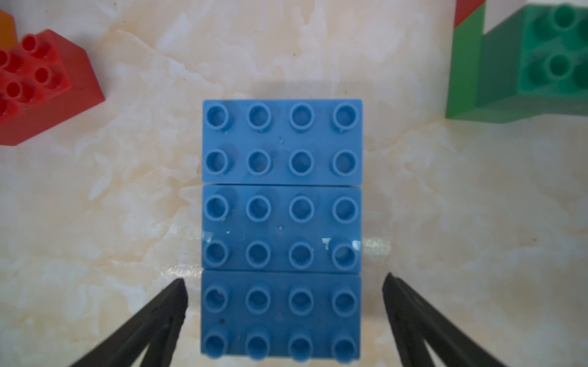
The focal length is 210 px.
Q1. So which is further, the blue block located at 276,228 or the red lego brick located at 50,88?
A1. It's the red lego brick.

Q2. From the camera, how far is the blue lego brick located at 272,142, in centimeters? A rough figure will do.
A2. It's about 8 centimeters away.

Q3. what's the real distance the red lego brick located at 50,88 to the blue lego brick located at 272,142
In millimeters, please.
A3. Straight line: 120 millimeters.

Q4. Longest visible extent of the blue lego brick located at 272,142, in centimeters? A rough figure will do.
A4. 6 centimeters.

